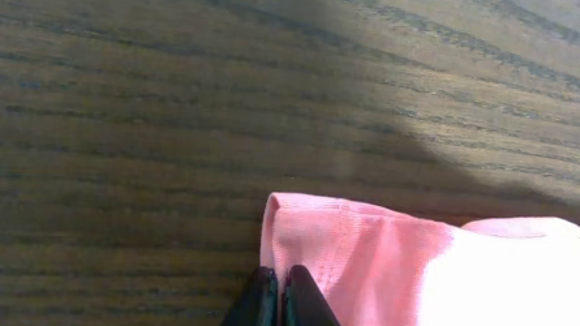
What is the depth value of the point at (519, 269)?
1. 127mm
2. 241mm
1
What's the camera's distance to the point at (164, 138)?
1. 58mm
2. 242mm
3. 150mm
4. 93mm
4
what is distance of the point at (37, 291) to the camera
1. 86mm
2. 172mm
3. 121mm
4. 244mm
1
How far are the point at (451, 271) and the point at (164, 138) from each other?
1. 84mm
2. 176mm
1
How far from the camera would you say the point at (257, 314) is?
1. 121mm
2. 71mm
2
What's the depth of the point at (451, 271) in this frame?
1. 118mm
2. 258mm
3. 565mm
1
